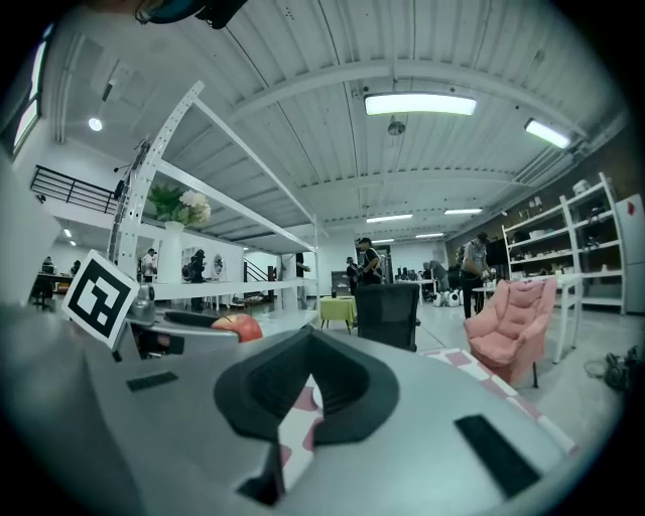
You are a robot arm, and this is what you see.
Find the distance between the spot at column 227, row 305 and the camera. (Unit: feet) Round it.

Roughly 12 ft.

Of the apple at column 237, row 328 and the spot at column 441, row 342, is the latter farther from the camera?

yep

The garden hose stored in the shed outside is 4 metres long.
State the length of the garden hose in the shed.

The garden hose is 4 metres long.

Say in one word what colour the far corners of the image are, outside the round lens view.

Black

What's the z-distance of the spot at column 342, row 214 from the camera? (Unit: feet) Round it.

Close to 14 ft.

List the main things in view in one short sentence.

There are white shelves, a vase of flowers, a black-and-white square marker, a round red object, a dark chair, a pink armchair, ceiling lights and several people.

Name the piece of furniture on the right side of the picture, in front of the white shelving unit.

A pink armchair

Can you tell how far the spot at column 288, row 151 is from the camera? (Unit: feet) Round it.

About 6 ft from the camera.

